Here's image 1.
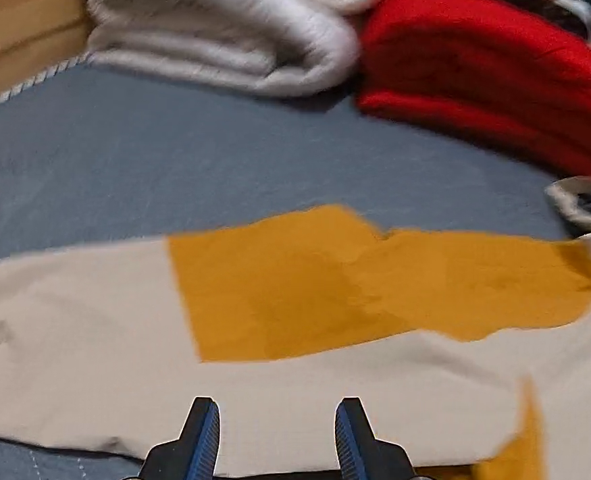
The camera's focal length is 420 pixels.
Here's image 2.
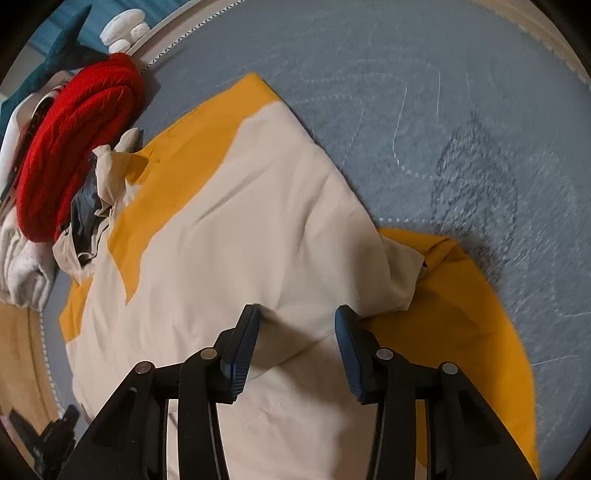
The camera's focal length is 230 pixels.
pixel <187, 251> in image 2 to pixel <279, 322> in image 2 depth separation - 0.030 m
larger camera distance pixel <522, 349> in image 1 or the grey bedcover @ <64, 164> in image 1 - The grey bedcover @ <64, 164> in image 1
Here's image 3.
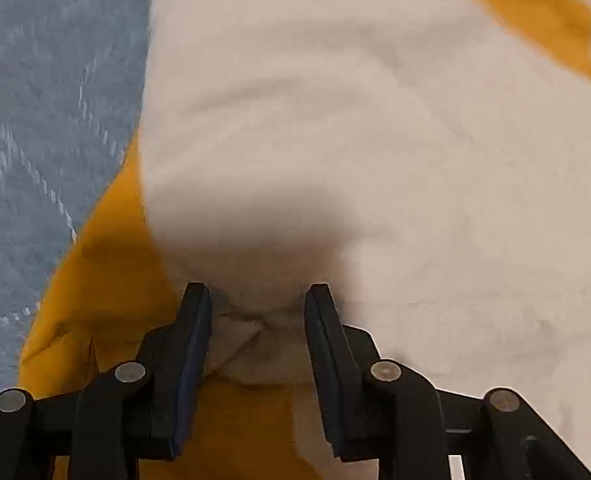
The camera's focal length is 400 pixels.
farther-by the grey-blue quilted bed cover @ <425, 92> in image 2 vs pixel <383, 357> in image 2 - 0.050 m
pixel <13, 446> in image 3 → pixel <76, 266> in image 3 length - 0.071 m
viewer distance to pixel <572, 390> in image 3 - 0.163 m
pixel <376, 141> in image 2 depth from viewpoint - 0.127 m
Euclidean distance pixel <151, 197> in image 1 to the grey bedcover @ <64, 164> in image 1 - 0.147 m
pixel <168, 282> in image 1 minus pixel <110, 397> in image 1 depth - 0.085 m
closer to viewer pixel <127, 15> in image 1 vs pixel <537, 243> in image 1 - Pixel <537, 243> in image 1
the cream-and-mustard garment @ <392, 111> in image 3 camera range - 0.147 m
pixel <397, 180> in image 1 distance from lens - 0.527 m
